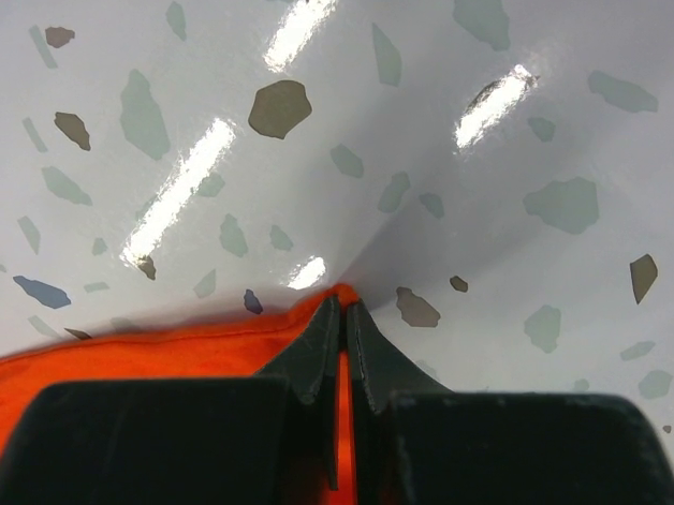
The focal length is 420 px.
> From where this photo was taken, how far away is pixel x=334, y=220?
A) 13.4 cm
B) 27.0 cm
A) 13.4 cm
> Estimate how far pixel x=334, y=220 lies from pixel x=398, y=263 in the physical scene.
A) 4.2 cm
B) 11.2 cm
C) 2.6 cm
D) 6.9 cm
C) 2.6 cm
> Say which is nearer to the lens: pixel x=204, y=310 or pixel x=398, y=263.
A) pixel x=398, y=263
B) pixel x=204, y=310
A) pixel x=398, y=263
